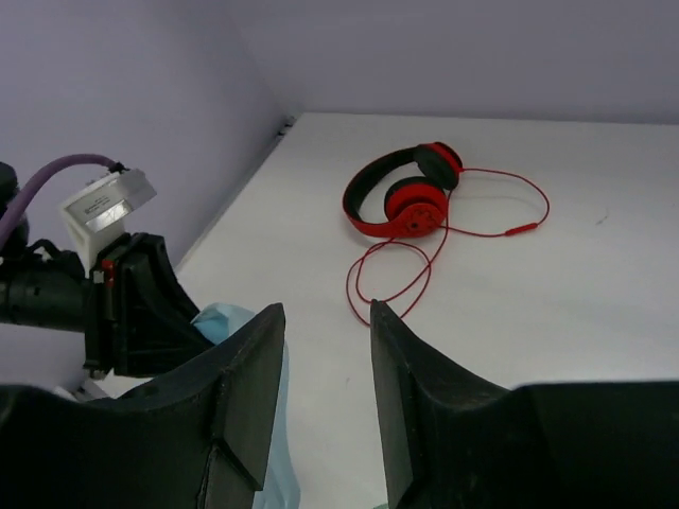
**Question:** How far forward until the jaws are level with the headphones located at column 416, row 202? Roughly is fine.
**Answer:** 34 centimeters.

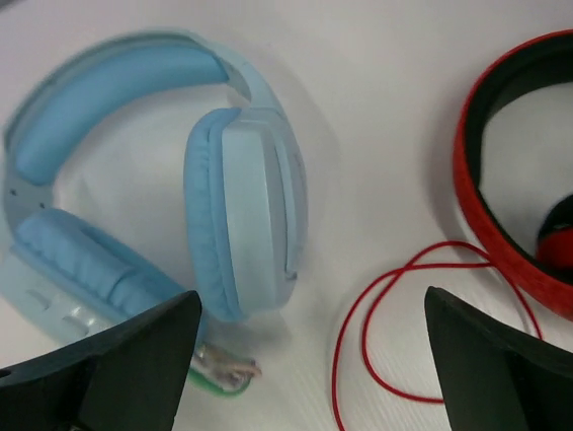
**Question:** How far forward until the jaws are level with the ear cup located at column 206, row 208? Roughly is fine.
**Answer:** 5 centimeters.

